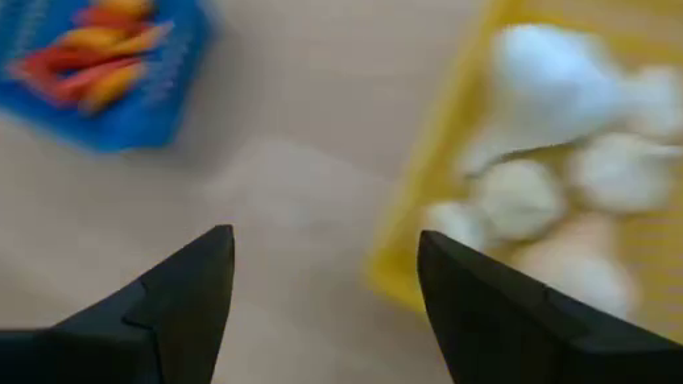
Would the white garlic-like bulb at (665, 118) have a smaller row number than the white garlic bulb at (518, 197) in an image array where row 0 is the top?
Yes
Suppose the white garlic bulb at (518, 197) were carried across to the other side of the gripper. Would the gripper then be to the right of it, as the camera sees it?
Yes
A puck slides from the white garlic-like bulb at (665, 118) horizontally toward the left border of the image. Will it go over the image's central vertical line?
Yes
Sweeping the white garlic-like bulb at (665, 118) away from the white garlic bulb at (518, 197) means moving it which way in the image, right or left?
Right
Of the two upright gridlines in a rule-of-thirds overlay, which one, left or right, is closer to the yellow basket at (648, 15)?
Right
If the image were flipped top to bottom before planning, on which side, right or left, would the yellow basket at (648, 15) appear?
Right
